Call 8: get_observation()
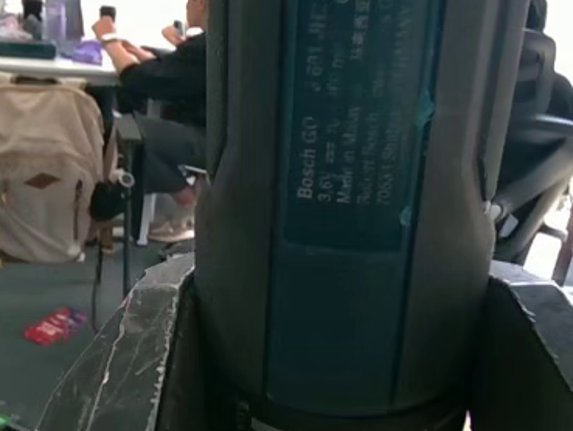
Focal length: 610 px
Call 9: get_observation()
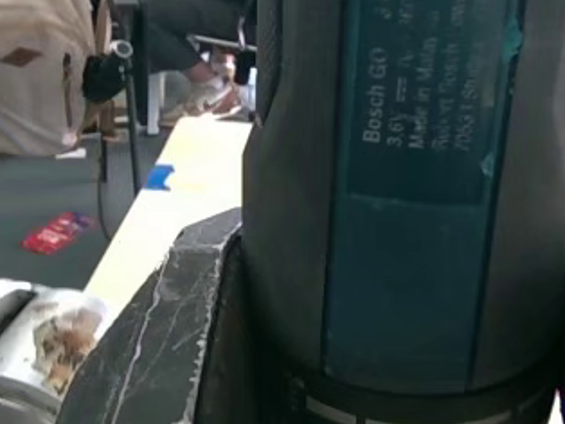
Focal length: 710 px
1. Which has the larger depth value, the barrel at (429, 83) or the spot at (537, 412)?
The spot at (537, 412)
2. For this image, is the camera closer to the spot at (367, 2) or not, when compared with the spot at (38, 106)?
Yep
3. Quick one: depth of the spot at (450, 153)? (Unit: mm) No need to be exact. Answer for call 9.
62mm
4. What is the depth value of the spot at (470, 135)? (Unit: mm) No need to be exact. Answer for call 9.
61mm
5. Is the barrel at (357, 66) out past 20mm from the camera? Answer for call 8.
Yep
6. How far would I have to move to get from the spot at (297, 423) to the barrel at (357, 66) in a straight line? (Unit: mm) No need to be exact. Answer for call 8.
43mm
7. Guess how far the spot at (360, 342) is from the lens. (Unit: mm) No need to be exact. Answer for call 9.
72mm
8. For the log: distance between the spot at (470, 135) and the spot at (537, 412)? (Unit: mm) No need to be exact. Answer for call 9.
37mm
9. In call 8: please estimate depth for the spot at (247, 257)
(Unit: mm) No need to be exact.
69mm
